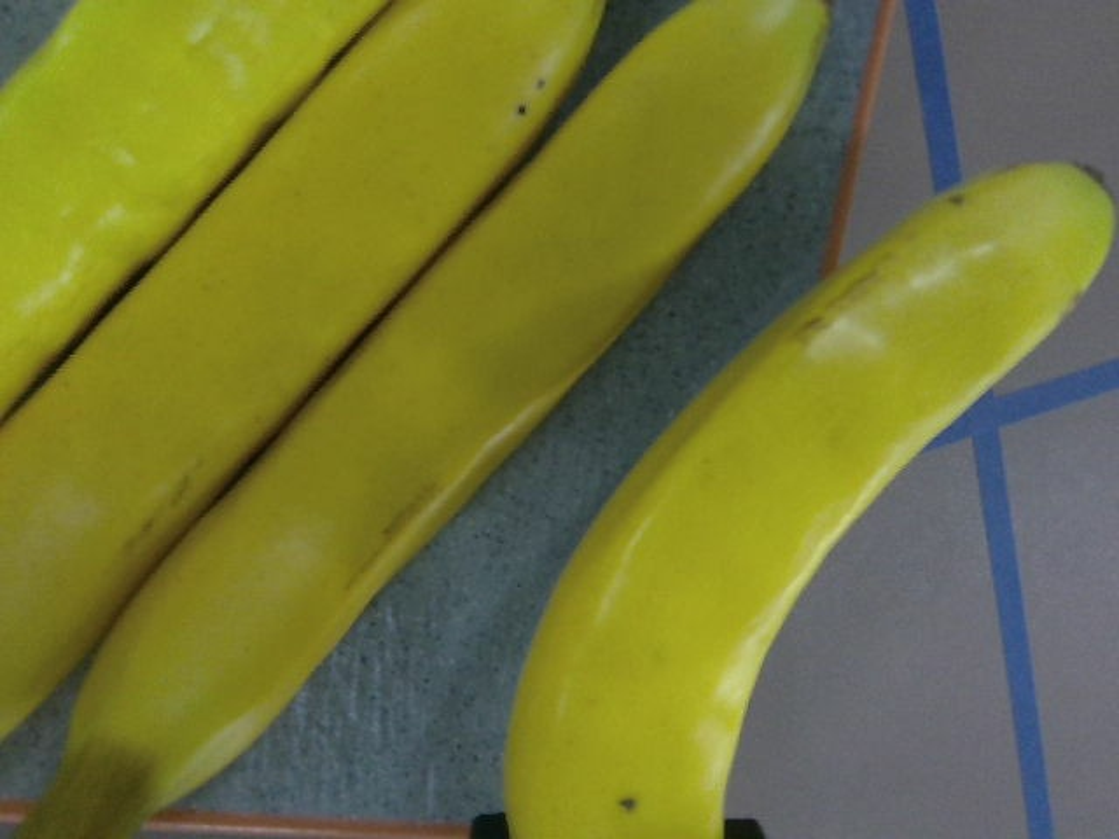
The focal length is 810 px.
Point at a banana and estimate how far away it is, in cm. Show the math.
Pixel: (149, 418)
Edges: (170, 252), (315, 378)
Size in pixels = √((315 - 170)² + (378 - 252)²) = 192 px
True size ≈ 3.4 cm
Depth = focal length × true size / size in pixels = 810 × 3.4 / 192 = 14.3 cm
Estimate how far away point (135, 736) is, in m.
0.13
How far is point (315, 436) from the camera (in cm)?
15.1
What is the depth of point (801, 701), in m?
0.26
